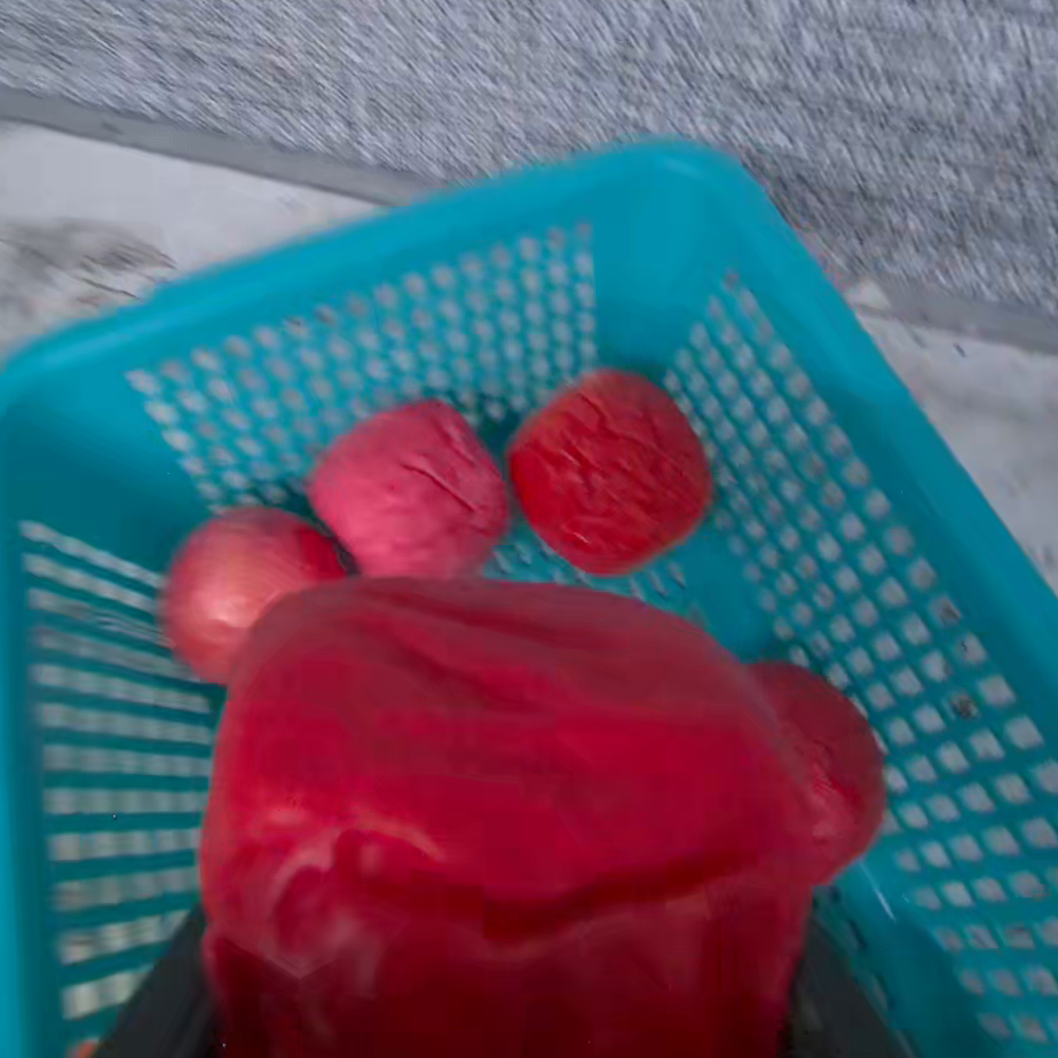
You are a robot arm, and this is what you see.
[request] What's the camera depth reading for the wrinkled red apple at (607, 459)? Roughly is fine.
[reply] 285 mm
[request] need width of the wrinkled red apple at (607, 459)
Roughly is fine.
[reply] 70 mm
